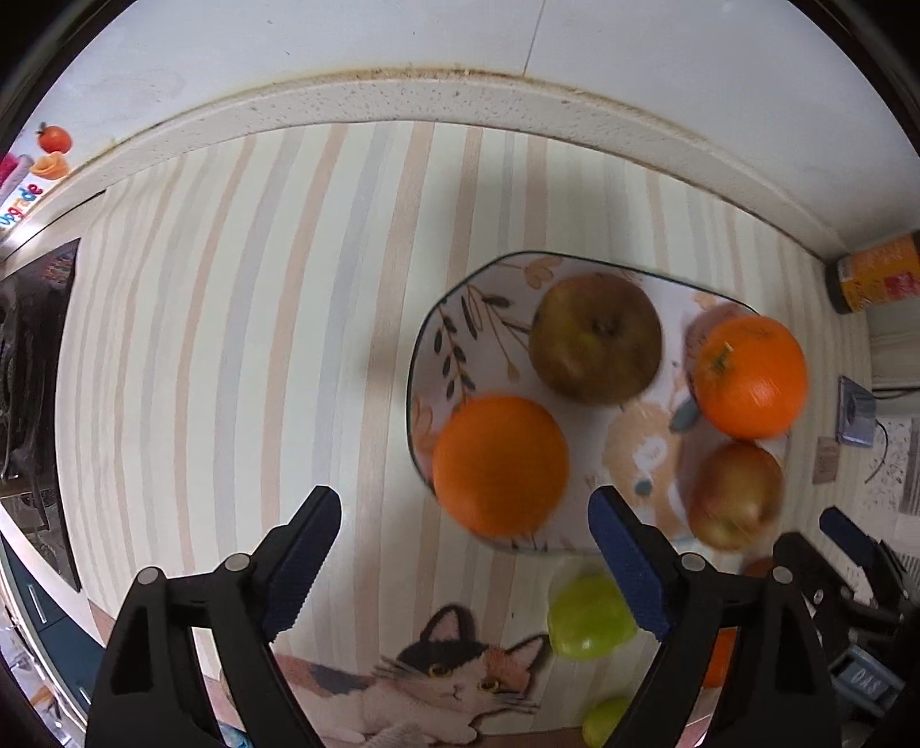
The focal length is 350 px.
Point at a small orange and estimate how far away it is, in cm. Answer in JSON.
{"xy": [501, 464], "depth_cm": 13.2}
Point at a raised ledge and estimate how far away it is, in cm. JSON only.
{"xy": [403, 98], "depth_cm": 17.5}
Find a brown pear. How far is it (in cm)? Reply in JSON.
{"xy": [595, 337], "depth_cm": 13.5}
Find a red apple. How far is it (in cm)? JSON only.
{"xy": [736, 495], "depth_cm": 14.5}
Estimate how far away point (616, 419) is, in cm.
19.2
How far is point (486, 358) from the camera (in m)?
0.187
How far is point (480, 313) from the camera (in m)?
0.180
